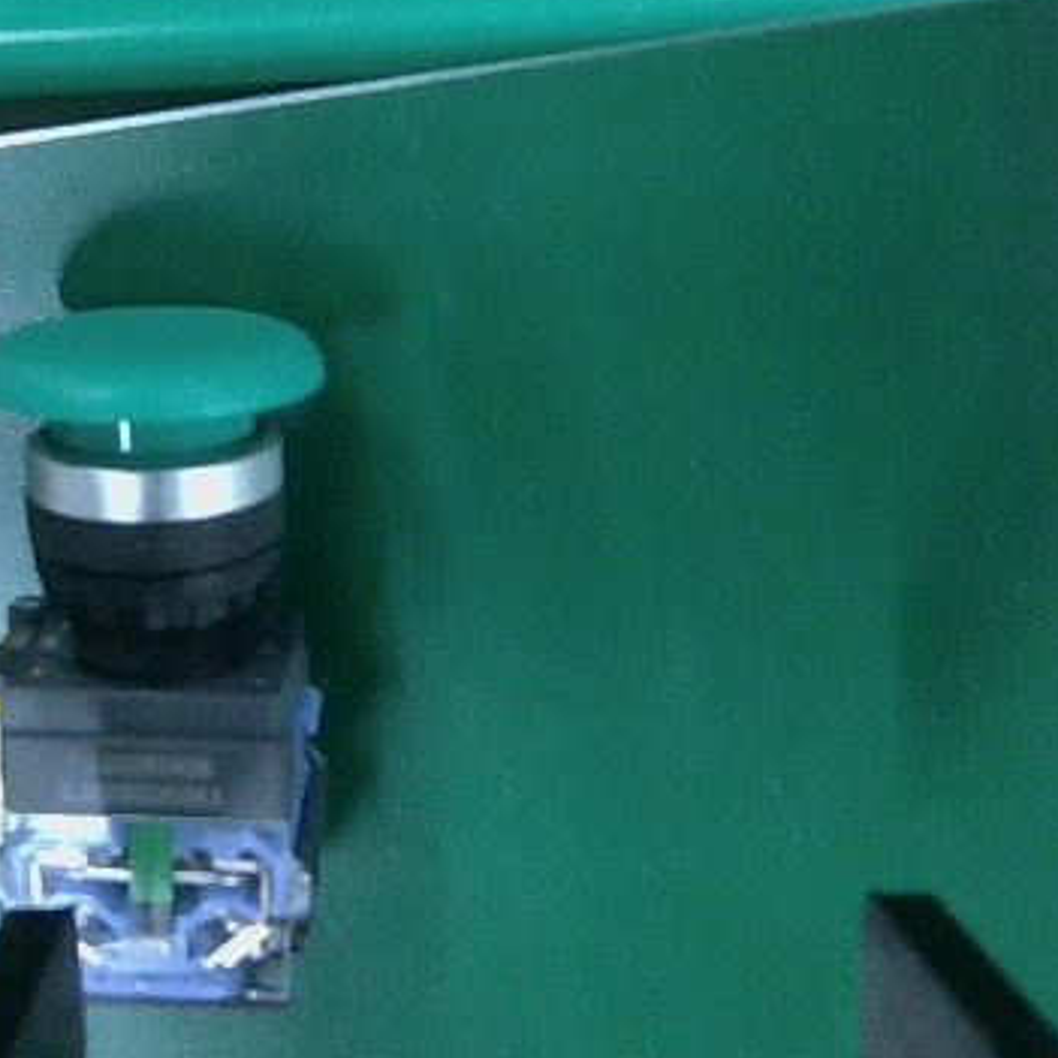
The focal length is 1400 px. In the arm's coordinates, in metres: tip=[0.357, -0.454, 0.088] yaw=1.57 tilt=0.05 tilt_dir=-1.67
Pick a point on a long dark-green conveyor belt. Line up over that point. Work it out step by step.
Long dark-green conveyor belt: at (746, 501)
Spot straight below the gripper: (458, 861)
Offset right in the picture: about 0.036 m
Offset up in the picture: about 0.048 m
Picture right, in the arm's axes = (cos(yaw), sin(yaw)) = (cos(1.57), sin(1.57)) = (0.001, 1.000)
Picture up, in the arm's axes = (-sin(yaw), cos(yaw)) = (-1.000, 0.001)
Move = offset right * picture right + offset up * picture up = 0.036 * (0.001, 1.000) + 0.048 * (-1.000, 0.001) = (-0.048, 0.036) m
New position = tip + move = (0.357, -0.454) + (-0.048, 0.036) = (0.309, -0.418) m
Distance to move = sqrt((-0.048)^2 + 0.036^2) = 0.060 m
Lined up before the move (within 0.02 m)? 0.060 >= 0.02, so no
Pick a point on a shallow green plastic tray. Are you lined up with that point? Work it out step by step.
Shallow green plastic tray: at (293, 4)
Spot straight below the gripper: (458, 861)
Offset right in the picture: about -0.023 m
Offset up in the picture: about 0.118 m
Picture right, in the arm's axes = (cos(yaw), sin(yaw)) = (cos(1.57), sin(1.57)) = (0.001, 1.000)
Picture up, in the arm's axes = (-sin(yaw), cos(yaw)) = (-1.000, 0.001)
Move = offset right * picture right + offset up * picture up = -0.023 * (0.001, 1.000) + 0.118 * (-1.000, 0.001) = (-0.118, -0.023) m
New position = tip + move = (0.357, -0.454) + (-0.118, -0.023) = (0.239, -0.477) m
Distance to move = sqrt((-0.118)^2 + (-0.023)^2) = 0.120 m
Lined up (within 0.02 m)? 0.120 >= 0.02, so no
